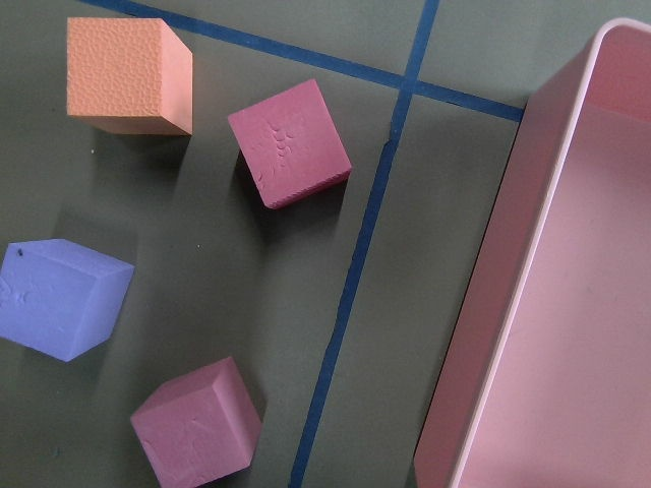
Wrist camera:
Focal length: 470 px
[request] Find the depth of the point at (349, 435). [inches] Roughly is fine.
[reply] 14 inches.
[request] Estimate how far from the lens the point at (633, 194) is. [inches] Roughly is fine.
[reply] 14 inches.
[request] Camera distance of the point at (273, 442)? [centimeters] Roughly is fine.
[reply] 36 centimeters.
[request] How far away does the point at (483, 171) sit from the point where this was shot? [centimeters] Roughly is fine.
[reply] 35 centimeters.
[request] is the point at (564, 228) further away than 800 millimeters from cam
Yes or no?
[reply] No.
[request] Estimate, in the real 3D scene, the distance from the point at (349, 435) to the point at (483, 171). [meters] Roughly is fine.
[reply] 0.23 meters.
